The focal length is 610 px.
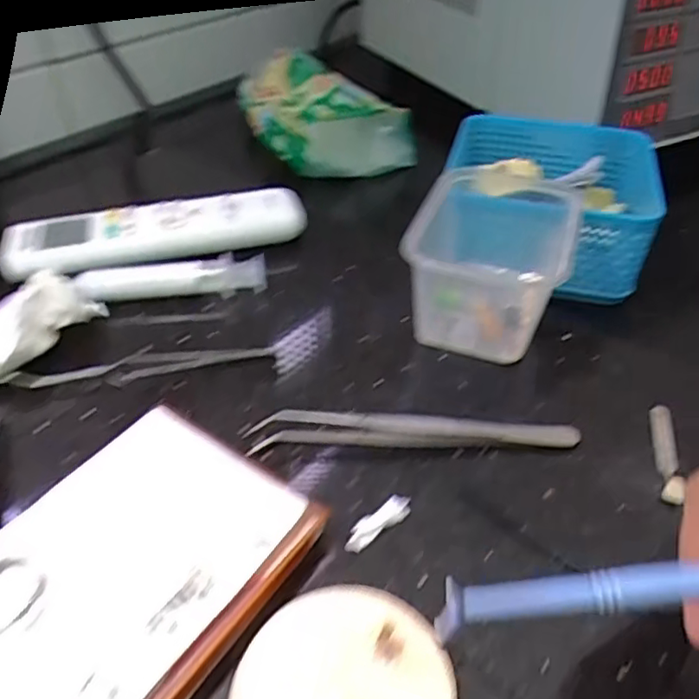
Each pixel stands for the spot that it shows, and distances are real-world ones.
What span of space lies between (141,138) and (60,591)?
0.54 m

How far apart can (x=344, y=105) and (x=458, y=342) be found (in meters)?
0.27

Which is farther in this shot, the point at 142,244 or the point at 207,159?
the point at 207,159

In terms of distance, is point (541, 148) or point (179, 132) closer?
point (541, 148)

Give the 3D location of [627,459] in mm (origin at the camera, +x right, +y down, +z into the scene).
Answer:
(124, 49, 273)

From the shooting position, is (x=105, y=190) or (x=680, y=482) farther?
(x=105, y=190)

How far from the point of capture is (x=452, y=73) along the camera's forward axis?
73.6 cm

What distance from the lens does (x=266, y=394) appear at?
1.001 ft

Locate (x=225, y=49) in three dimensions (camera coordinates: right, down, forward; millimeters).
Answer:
(-167, -403, 820)

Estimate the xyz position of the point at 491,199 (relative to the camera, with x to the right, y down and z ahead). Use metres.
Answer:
(0.085, -0.089, 0.364)

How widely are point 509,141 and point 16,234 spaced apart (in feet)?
1.16

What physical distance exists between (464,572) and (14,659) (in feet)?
0.51

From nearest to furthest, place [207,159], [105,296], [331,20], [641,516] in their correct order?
[641,516] → [105,296] → [207,159] → [331,20]

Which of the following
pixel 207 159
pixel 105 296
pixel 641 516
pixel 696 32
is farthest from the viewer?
pixel 207 159

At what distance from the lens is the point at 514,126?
0.45 m

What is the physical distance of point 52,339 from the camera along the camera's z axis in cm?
31.4

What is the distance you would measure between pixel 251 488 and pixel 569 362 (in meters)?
0.18

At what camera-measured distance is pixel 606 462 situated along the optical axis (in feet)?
0.89

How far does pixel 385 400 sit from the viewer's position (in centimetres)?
30.3

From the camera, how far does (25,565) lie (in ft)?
0.70

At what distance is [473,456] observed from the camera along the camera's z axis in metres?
0.28

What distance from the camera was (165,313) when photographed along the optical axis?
35.7cm

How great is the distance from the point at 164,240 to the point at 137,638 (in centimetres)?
24.5
